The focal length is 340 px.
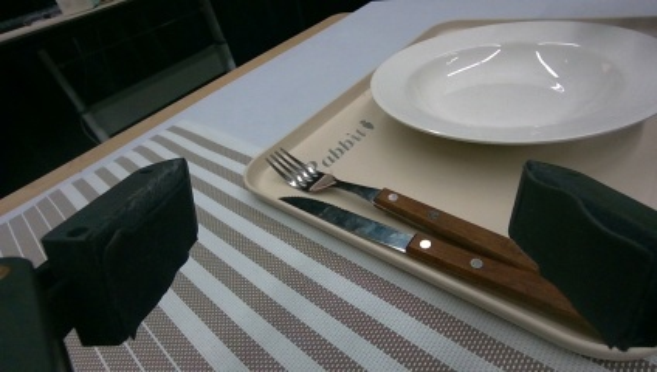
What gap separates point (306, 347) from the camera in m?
0.17

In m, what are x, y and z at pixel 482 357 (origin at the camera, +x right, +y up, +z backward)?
(0.068, -0.076, -0.147)

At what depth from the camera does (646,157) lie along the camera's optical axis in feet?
0.69

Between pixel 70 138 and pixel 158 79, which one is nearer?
pixel 70 138

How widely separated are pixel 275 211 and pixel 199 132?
0.619ft

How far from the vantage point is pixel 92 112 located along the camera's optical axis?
1472 mm

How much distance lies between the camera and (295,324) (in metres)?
0.18

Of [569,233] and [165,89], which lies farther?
[165,89]

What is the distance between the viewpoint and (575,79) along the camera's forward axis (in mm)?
283

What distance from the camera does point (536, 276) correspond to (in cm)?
15.4

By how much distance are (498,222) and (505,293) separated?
0.05m

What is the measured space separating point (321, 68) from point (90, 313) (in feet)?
1.44

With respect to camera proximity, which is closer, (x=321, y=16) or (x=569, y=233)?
(x=569, y=233)

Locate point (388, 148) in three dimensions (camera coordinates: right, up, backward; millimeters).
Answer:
(49, 32, -279)

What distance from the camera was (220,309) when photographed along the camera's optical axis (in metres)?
0.19

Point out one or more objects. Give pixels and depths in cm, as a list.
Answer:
- fork (310,177): 26.8 cm

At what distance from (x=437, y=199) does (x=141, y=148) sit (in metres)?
0.33

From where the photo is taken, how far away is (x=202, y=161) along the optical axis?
1.084 ft
